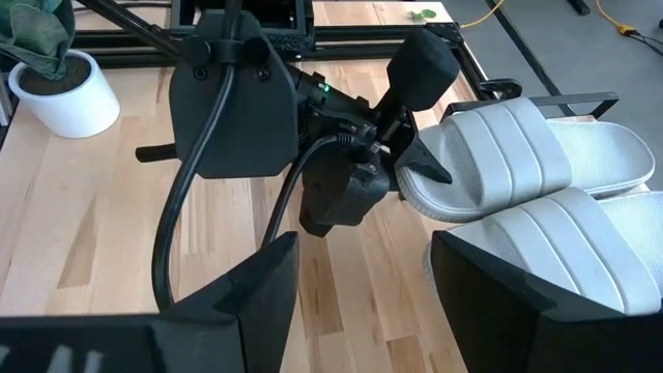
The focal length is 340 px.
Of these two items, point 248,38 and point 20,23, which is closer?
point 248,38

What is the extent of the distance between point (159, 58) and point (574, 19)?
302.2 centimetres

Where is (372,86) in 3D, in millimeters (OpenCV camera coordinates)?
(58, -174, 580)

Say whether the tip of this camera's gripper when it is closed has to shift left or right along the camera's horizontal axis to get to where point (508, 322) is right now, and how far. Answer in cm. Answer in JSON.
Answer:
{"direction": "right", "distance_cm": 2.3}

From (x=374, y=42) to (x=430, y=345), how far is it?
1.711 feet

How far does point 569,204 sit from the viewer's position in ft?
0.792

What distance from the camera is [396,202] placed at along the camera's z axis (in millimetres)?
465

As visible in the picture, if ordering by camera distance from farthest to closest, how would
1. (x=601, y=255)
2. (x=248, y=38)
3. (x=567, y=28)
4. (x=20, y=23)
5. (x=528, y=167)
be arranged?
(x=567, y=28), (x=20, y=23), (x=528, y=167), (x=601, y=255), (x=248, y=38)

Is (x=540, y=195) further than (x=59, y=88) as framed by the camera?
No

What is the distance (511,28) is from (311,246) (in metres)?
2.560

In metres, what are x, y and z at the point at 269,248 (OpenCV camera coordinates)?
(-0.018, 0.016, 0.089)

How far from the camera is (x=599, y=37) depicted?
2394mm

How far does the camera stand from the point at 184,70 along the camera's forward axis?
0.163 meters

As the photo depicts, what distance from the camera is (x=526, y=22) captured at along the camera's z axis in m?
2.384

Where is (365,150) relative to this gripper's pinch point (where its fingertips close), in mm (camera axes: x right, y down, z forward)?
(7, -42, 113)

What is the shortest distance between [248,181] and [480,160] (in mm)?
303

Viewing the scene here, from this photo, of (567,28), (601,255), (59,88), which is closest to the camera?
(601,255)

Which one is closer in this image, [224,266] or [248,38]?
[248,38]

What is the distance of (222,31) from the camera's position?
0.158 metres

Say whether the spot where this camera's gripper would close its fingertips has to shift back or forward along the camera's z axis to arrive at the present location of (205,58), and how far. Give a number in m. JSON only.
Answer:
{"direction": "forward", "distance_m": 0.050}

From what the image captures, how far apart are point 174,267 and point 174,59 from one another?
1.151ft

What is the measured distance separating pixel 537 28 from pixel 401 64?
2.744 meters

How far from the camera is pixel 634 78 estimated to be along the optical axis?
219.4 cm

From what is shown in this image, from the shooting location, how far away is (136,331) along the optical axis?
0.034 meters

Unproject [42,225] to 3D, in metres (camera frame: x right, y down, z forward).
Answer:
(-0.350, 0.045, 0.392)

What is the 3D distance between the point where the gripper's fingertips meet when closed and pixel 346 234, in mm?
325

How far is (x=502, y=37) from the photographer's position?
2.268m
